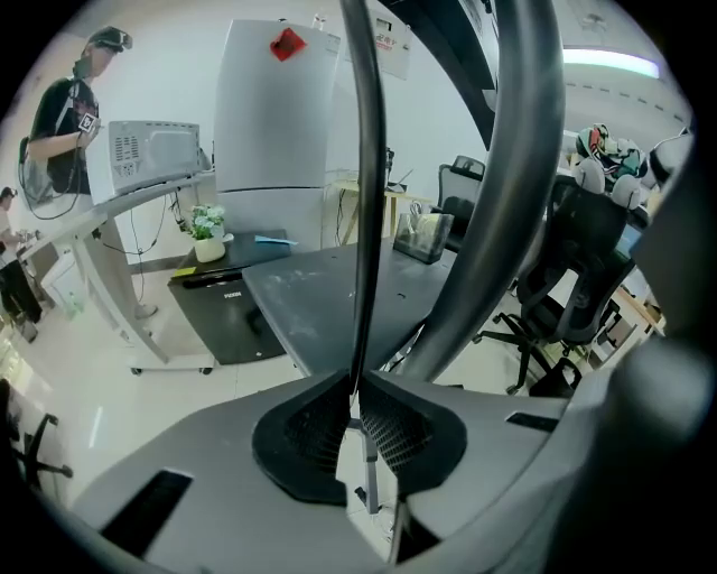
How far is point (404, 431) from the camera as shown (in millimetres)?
61

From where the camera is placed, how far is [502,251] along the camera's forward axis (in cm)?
10.2

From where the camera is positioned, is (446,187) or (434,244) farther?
(446,187)

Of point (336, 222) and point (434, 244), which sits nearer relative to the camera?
point (434, 244)

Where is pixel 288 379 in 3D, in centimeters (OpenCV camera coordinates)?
(-31.9, 45.0, 69.8)

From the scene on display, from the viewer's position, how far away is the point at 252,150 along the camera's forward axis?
0.581 metres

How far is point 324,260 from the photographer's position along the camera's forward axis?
0.986ft

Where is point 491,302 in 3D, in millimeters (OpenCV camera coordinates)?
(117, 17, 125)

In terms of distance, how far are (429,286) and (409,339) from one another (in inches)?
4.96

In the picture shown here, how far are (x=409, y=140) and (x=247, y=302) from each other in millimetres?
1635

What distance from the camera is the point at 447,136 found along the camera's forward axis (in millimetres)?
1241

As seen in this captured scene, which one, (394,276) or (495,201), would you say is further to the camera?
(394,276)

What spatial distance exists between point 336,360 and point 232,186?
35.66 inches

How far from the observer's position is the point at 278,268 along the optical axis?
0.259 meters

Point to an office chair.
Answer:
(571, 279)

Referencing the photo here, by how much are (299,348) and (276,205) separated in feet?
2.811

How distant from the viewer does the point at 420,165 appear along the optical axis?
1.312m

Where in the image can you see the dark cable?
[369,202]

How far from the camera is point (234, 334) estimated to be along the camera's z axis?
585mm
